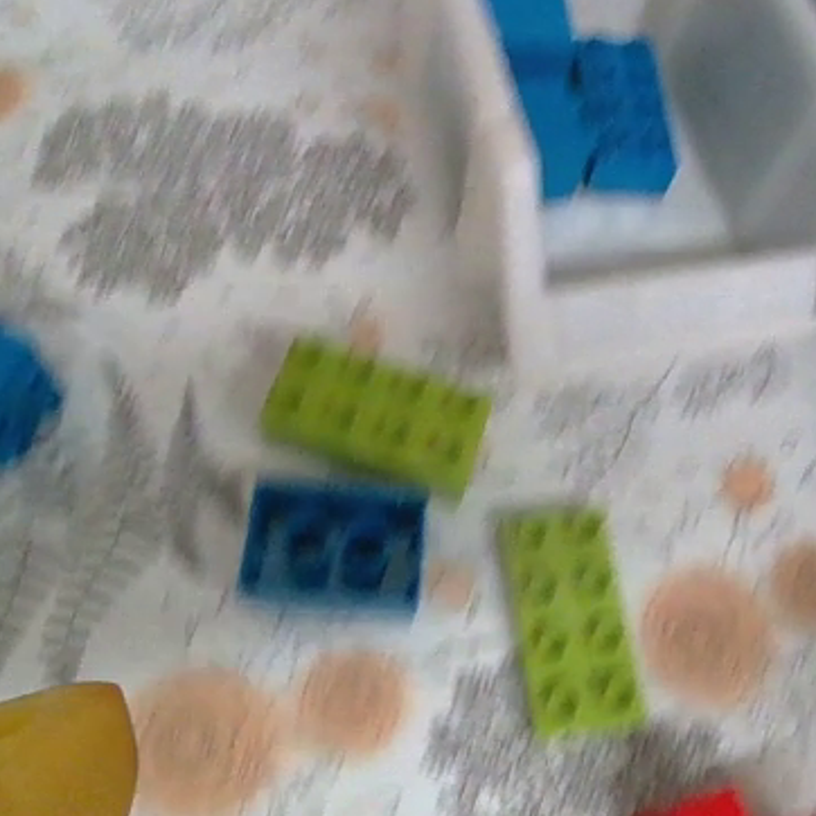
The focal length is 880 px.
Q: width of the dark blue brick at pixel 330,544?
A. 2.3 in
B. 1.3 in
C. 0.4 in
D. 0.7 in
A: B
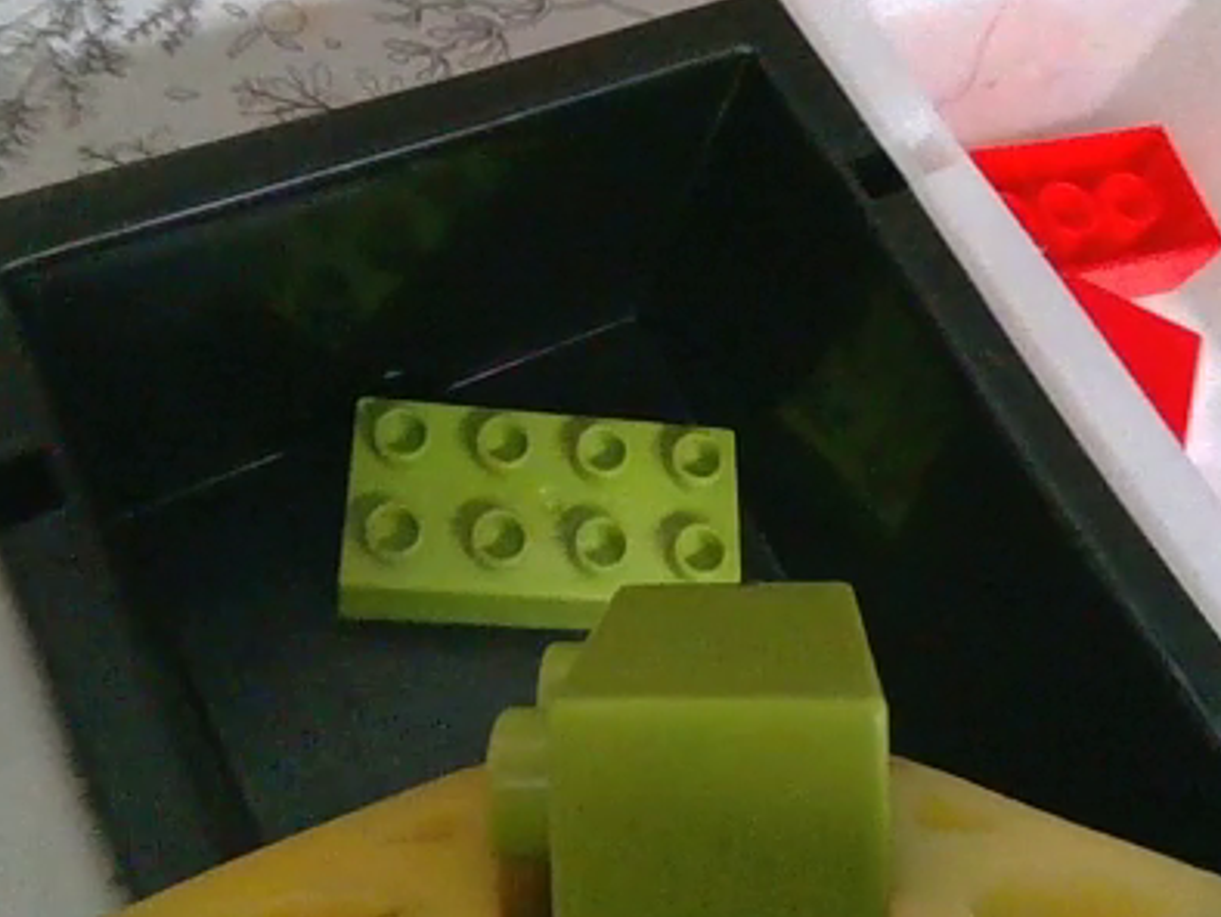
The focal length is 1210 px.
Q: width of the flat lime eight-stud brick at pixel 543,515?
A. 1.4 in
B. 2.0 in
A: A
